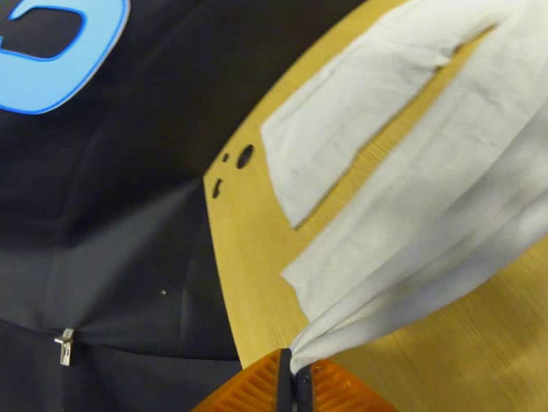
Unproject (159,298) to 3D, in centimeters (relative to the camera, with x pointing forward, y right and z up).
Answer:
(60.6, -28.6, -25.0)

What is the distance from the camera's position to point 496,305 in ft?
0.415

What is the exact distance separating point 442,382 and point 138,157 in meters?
0.627

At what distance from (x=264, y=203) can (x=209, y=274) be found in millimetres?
370

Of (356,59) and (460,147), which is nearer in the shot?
(460,147)

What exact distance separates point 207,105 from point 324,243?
42.9 centimetres

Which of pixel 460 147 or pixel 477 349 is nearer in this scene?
pixel 477 349

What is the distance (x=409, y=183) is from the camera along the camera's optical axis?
219 mm

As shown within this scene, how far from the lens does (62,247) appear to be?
0.494 meters

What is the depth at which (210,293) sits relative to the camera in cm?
67.2

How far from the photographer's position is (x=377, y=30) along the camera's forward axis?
36.9cm

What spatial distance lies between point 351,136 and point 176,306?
592mm

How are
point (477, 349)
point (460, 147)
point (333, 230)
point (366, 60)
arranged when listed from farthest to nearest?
point (366, 60), point (333, 230), point (460, 147), point (477, 349)

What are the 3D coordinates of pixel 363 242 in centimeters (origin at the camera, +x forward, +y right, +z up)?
(23.4, 7.9, -3.6)

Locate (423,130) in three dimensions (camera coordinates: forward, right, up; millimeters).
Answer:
(227, 140, 85)

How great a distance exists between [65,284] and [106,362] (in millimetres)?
221

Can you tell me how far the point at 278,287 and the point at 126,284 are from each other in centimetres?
44.9

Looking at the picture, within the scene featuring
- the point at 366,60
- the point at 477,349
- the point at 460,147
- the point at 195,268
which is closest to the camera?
the point at 477,349

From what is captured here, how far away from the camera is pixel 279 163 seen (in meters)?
0.422

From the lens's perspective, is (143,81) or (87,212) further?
(87,212)

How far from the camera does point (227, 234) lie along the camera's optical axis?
0.470 meters

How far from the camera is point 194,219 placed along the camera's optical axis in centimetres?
68.3

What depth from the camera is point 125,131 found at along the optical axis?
0.471m
